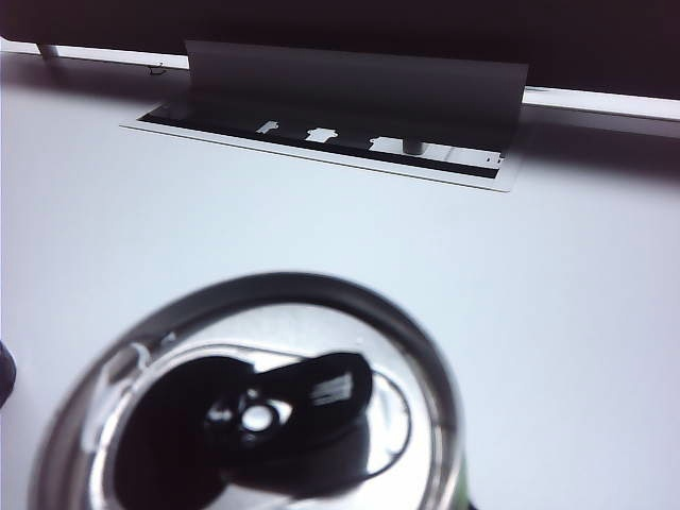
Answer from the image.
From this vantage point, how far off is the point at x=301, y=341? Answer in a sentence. That's 26.4 cm.
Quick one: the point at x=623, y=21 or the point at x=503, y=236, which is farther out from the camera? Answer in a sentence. It's the point at x=623, y=21.
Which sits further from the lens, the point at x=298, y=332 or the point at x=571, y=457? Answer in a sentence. It's the point at x=298, y=332.
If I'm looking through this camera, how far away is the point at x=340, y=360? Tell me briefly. Around 24.6 cm.
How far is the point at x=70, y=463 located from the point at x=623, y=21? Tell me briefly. roughly 45.1 cm
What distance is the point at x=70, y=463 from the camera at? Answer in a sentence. That's 21.6 cm.
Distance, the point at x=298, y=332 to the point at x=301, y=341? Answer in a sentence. My estimate is 0.7 cm.
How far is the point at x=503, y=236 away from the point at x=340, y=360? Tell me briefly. Just about 13.9 cm.
